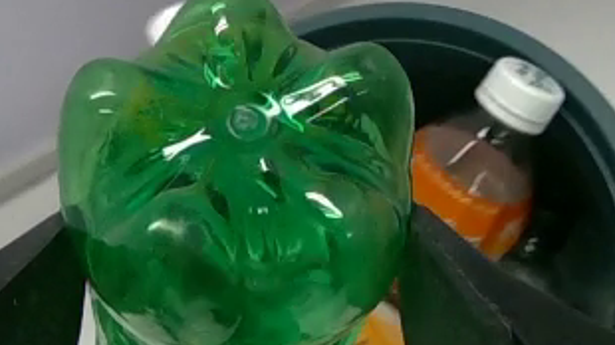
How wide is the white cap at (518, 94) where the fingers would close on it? 1.2 inches
